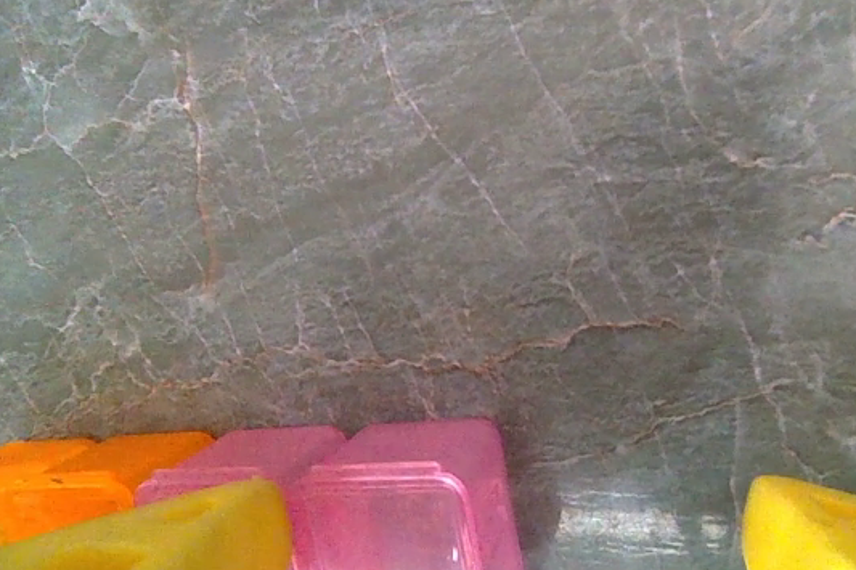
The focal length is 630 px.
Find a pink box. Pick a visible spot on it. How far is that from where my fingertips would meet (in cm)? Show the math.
Where the fingertips would meet: at (513, 507), depth ≈ 9.3 cm
Pink box: at (405, 540), depth ≈ 8.7 cm
Ahead = object depth - fingertip depth = 8.7 - 9.3 = -0.6 cm
Right of the fingertips ≈ -1.5 cm
Down from the fingertips ≈ 0.2 cm
Total distance = sqrt(ahead^2 + right^2 + down^2) = sqrt((-0.6)^2 + (-1.5)^2 + 0.2^2) = 1.6 cm
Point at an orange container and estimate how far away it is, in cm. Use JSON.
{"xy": [57, 484], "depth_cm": 10.5}
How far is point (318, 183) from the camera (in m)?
0.106
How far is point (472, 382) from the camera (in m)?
0.106
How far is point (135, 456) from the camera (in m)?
0.110
